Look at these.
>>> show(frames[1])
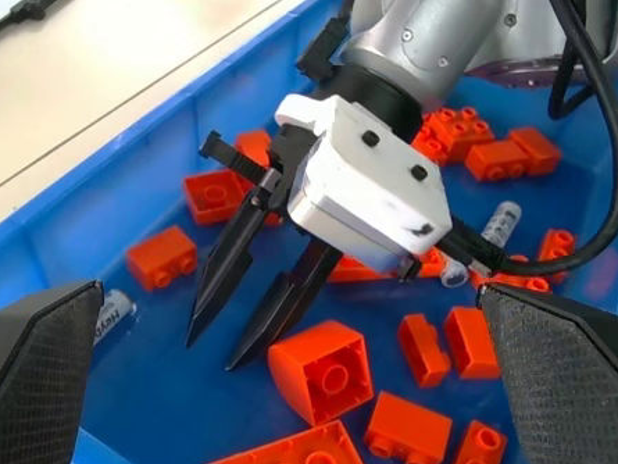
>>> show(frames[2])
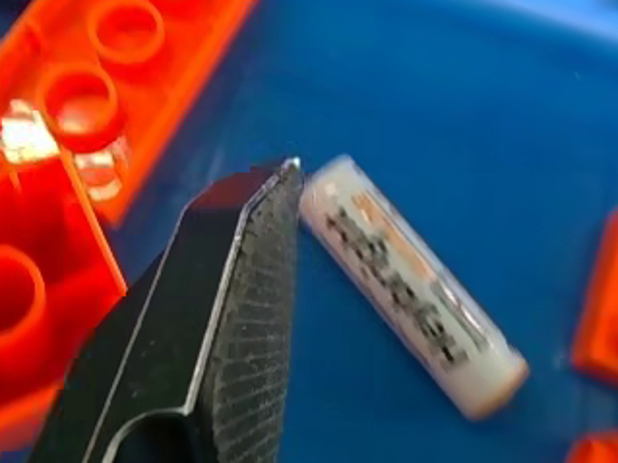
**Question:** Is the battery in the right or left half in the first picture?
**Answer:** right

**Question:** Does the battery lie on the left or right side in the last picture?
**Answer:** right

